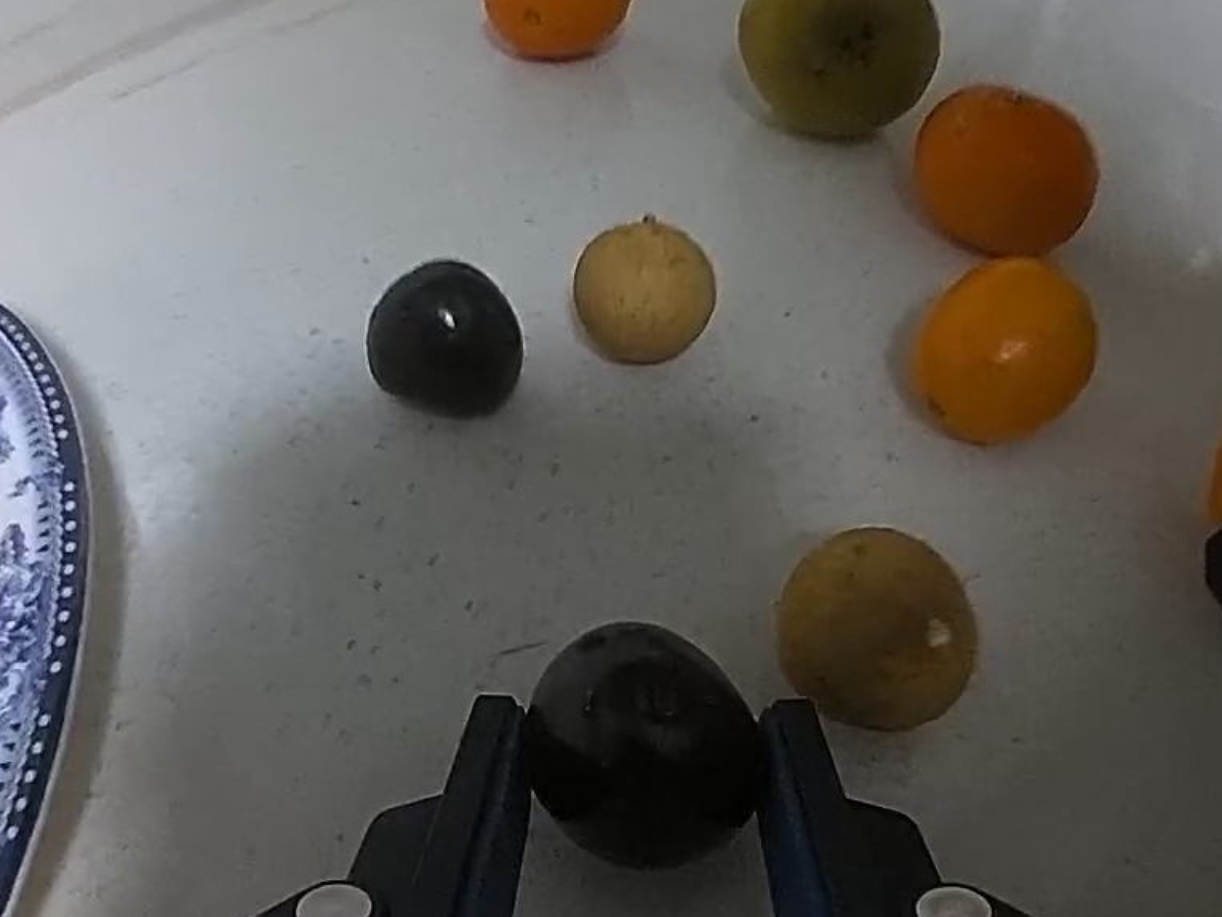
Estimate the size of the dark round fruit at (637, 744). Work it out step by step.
Real size ~ 2.9 cm
Edge pixels: (555, 657), (727, 839)
Apparent size = sqrt((727 - 555)**2 + (839 - 657)**2) = 250 px
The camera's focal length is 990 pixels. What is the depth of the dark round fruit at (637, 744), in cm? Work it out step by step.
Depth = focal length * real size / apparent size = 990 * 2.9 / 250 = 11.5 cm
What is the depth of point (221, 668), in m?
0.14
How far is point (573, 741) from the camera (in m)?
0.11
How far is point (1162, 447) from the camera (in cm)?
17.1
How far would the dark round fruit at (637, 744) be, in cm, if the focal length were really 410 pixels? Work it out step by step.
Depth = focal length * real size / apparent size = 410 * 2.9 / 250 = 4.8 cm
